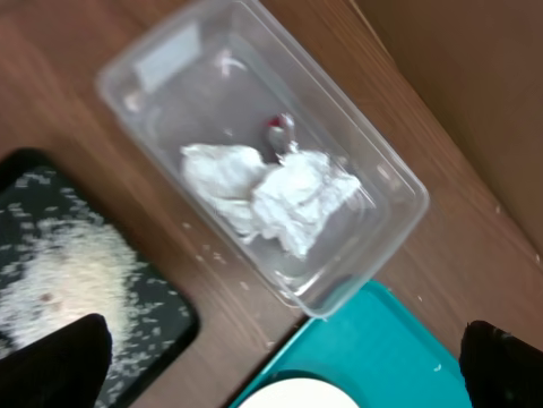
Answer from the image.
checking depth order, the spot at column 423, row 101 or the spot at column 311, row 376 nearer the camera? spot at column 311, row 376
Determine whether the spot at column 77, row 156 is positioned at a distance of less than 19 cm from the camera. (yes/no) no
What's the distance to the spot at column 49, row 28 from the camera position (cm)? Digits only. 44.2
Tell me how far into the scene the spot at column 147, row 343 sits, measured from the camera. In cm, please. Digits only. 41.4
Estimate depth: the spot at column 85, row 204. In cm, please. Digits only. 41.9
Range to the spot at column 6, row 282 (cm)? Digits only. 39.6
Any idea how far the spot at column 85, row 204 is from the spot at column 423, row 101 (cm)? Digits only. 46.8
